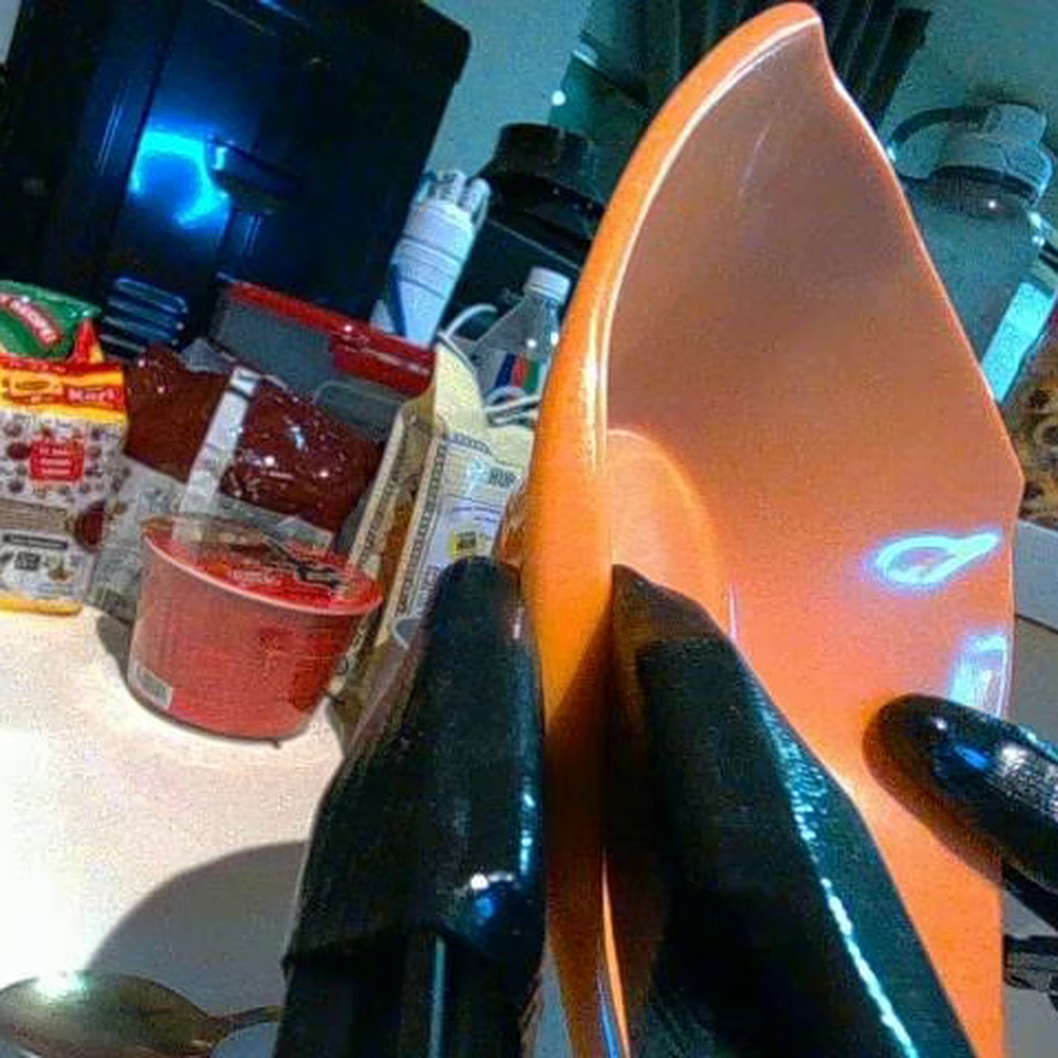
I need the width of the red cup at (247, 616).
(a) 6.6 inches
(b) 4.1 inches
(b)

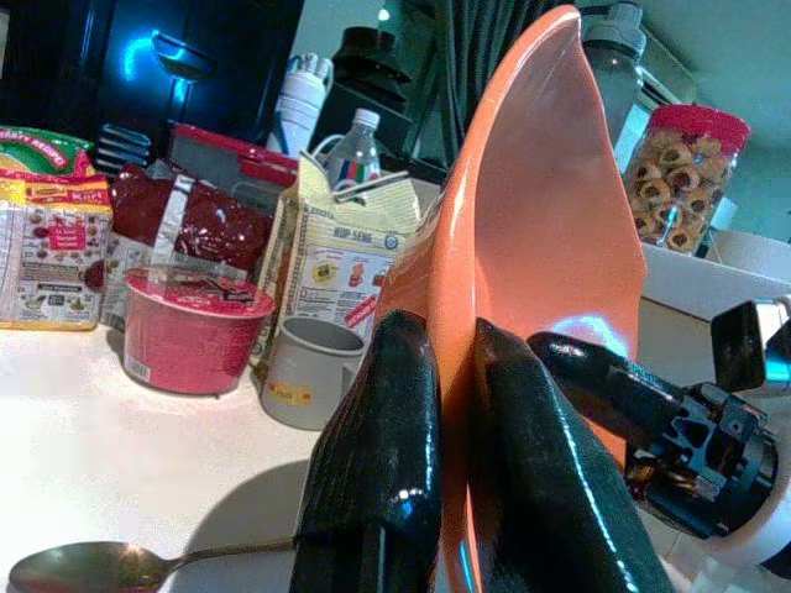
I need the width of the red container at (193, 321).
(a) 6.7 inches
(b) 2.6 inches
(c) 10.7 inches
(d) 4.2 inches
(d)

